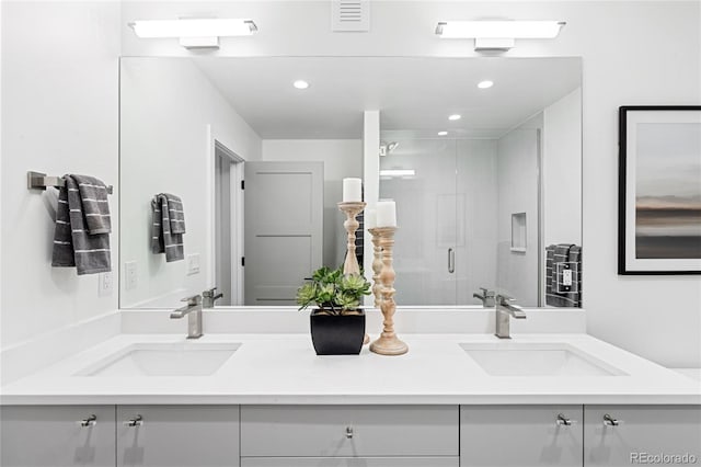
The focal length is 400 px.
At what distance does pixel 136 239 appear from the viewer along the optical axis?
5.70 feet

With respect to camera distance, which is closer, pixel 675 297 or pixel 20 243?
pixel 20 243

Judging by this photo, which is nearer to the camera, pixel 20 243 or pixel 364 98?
pixel 20 243

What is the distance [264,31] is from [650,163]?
5.82ft

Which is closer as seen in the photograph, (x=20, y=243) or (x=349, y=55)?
(x=20, y=243)

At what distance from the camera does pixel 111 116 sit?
1.68 meters

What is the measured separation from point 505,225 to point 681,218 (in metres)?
0.75

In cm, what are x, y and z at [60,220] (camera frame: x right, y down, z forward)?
(-95, -4, 130)

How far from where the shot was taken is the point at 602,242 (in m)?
1.74

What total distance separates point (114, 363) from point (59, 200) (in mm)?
613

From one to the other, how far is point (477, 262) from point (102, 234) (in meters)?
1.47

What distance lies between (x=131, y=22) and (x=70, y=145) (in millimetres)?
654

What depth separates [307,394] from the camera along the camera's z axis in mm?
1095

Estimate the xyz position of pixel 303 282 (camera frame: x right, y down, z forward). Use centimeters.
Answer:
(-21, 22, 177)

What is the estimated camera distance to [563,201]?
1.75 metres

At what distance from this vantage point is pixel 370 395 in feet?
3.57

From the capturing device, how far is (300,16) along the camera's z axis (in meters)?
1.75

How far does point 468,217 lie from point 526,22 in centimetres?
84

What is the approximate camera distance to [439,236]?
175cm

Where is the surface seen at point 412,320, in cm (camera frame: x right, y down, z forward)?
(27, 38, 173)

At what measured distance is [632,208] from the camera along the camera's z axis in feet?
5.64
